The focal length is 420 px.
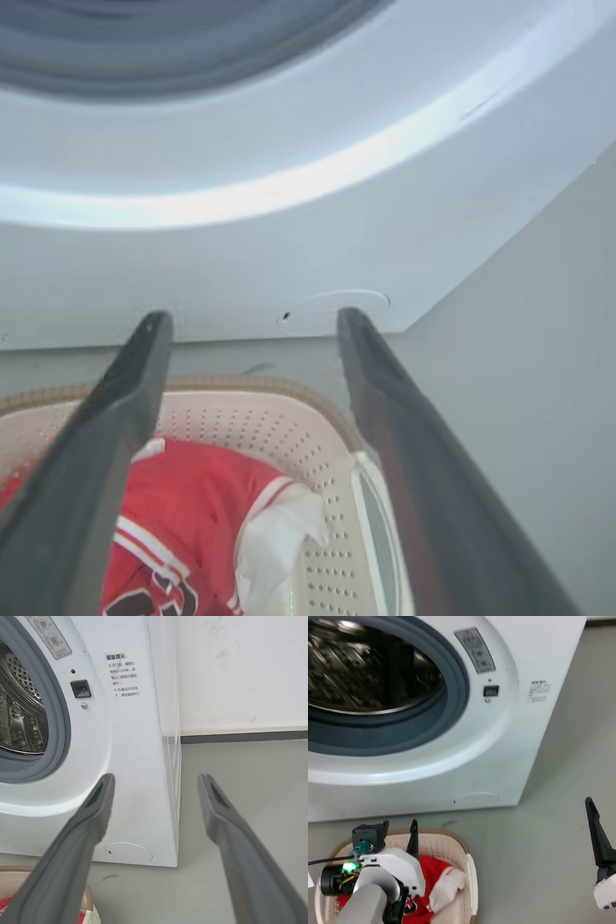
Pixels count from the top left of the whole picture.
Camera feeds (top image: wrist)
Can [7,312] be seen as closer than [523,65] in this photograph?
No

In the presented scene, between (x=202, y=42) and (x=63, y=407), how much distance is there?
0.242 meters

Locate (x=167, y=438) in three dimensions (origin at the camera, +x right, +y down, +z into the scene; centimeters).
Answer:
(-12.0, 11.1, 35.1)

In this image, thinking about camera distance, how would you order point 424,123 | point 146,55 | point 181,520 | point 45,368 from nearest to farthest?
point 146,55 < point 424,123 < point 181,520 < point 45,368

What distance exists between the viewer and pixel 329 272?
1.101ft

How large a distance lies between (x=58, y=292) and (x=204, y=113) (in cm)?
18.9

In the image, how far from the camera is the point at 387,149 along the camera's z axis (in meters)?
0.246

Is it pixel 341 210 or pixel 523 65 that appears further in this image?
pixel 341 210

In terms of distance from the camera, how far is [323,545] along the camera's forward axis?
354mm

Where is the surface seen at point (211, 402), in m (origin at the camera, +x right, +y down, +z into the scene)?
(-0.072, 0.071, 0.309)

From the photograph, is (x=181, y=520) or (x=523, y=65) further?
(x=181, y=520)

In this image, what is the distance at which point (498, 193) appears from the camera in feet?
0.920

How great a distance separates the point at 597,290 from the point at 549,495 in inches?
13.63

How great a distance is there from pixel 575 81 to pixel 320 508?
1.113 ft

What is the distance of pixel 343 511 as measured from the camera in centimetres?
32.7

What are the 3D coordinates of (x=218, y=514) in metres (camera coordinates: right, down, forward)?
(-0.070, 0.161, 0.324)

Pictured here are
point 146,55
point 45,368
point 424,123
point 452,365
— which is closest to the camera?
point 146,55

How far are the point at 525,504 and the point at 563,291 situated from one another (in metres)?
0.332

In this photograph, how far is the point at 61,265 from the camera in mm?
275

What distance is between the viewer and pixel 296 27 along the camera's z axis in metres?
0.180

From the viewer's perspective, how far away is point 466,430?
505 mm

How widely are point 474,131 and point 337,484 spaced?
262 millimetres

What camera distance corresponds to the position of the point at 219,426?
1.121ft
